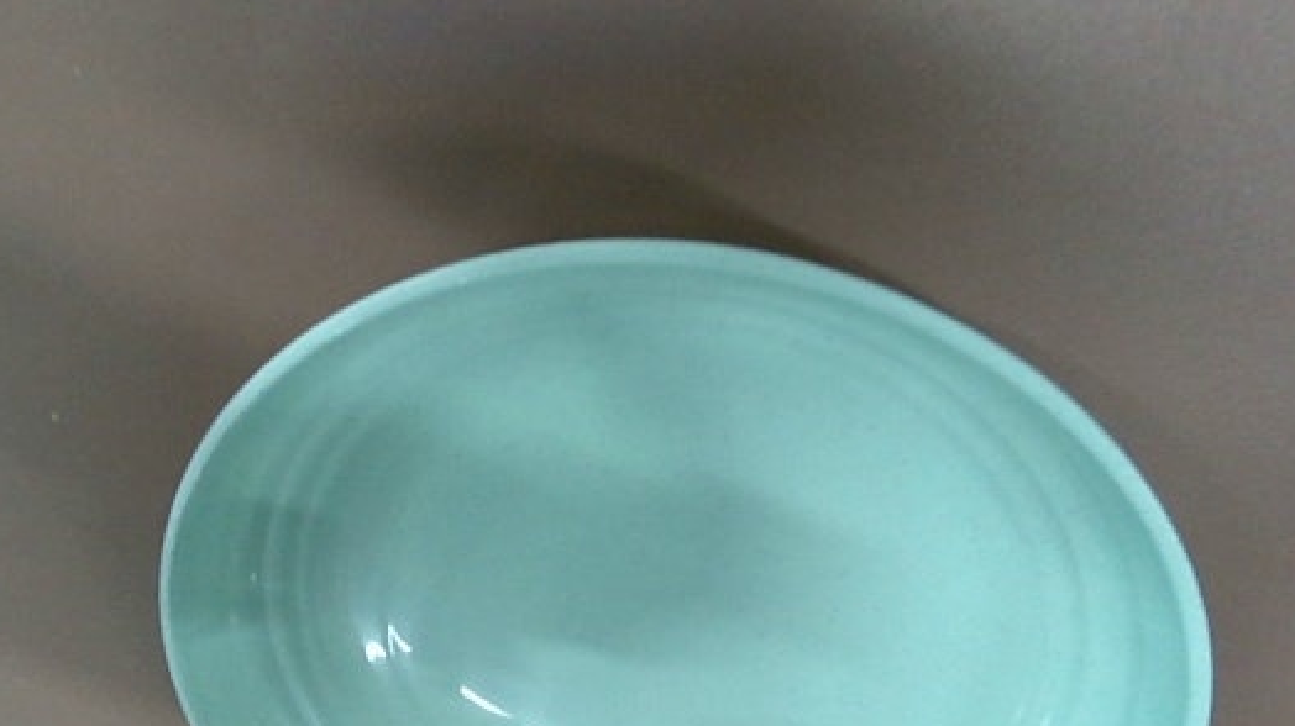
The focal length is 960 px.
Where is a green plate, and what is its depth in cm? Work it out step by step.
Pixel: (675, 500)
Edges: (178, 493), (1209, 708)
Apparent size = sqrt((1209 - 178)**2 + (708 - 493)**2) = 1053 px
Physical size ~ 18.5 cm
Distance = focal length * physical size / apparent size = 960 * 18.5 / 1053 = 16.9 cm
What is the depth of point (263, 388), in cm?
16.2
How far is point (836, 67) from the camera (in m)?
0.142
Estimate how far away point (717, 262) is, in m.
0.145
